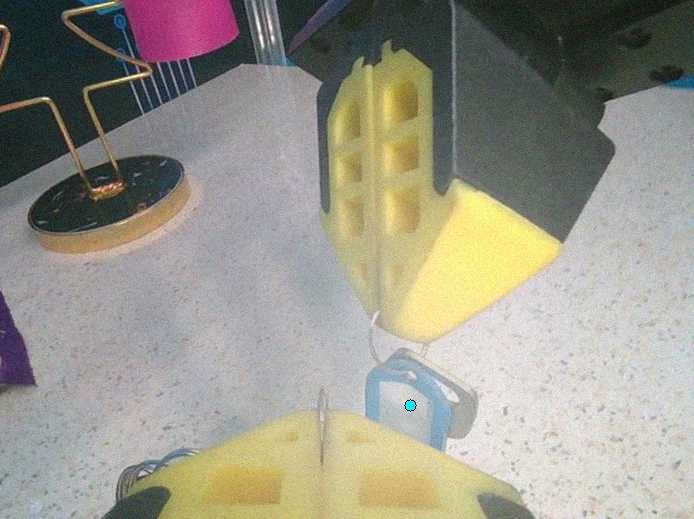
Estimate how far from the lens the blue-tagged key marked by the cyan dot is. The blue-tagged key marked by the cyan dot sits about 11.6 centimetres away.
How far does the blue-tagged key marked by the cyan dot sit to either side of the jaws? 2.1 centimetres to the right to line up with the blue-tagged key marked by the cyan dot.
